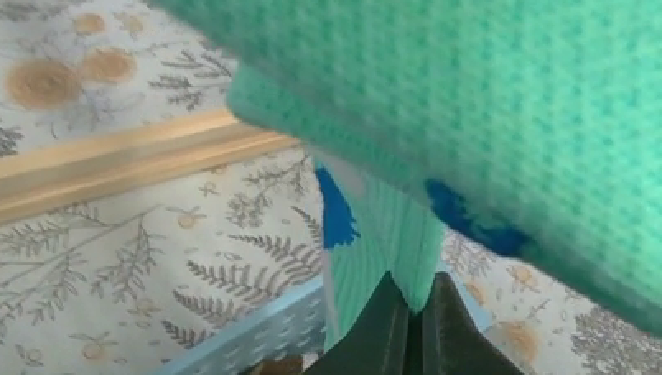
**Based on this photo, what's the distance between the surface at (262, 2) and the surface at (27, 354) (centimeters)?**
33.3 centimeters.

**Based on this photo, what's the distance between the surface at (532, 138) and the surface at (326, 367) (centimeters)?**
3.9 centimeters.

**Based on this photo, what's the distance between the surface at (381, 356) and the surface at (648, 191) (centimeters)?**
4.1 centimeters.

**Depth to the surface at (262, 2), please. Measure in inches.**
3.3 inches.

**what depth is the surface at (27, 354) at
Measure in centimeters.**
36.8 centimeters.

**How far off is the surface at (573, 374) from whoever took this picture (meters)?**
0.413 meters.

